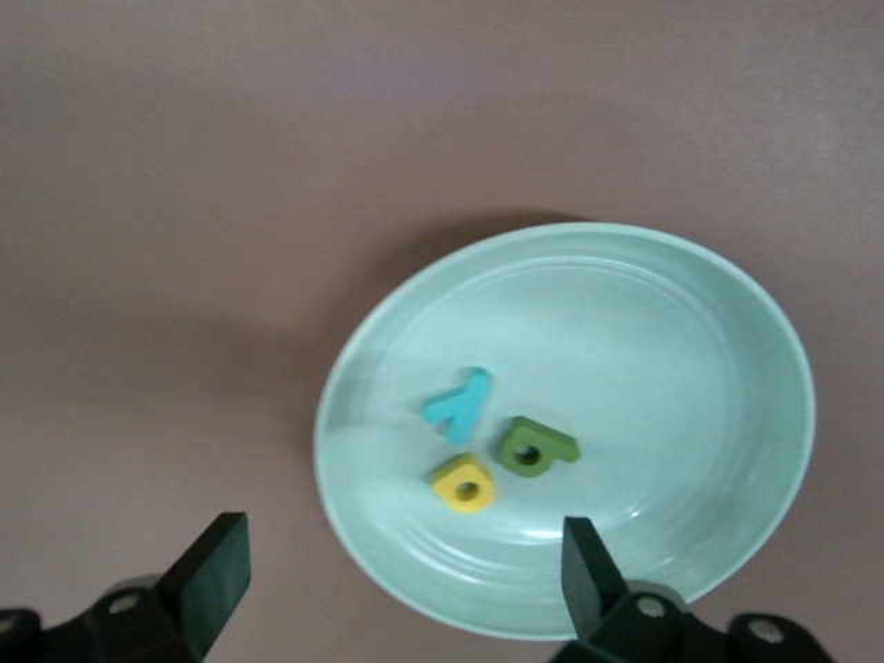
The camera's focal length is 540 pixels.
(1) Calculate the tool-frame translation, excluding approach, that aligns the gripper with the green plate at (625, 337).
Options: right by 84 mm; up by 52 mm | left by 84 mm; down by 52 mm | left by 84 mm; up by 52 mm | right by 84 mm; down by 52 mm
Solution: right by 84 mm; up by 52 mm
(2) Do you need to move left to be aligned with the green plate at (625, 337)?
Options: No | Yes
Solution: No
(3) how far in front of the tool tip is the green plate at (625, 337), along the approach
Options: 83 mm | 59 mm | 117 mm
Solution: 59 mm
